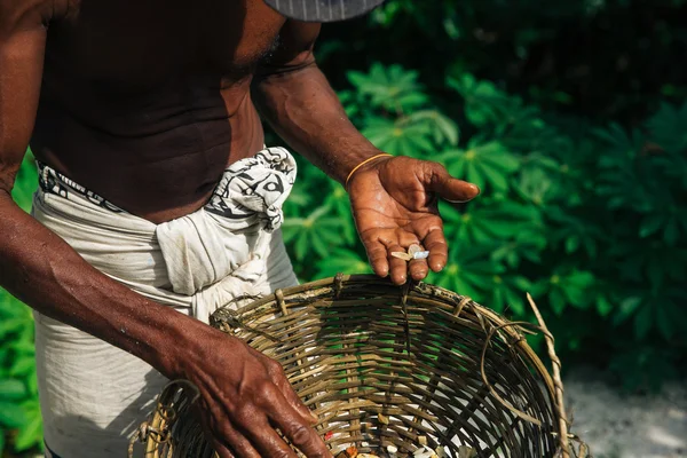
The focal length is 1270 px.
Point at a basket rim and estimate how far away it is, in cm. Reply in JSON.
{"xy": [424, 291], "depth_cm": 158.2}
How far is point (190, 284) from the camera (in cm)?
155.0
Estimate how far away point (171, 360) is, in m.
1.366
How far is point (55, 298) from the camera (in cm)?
135.8
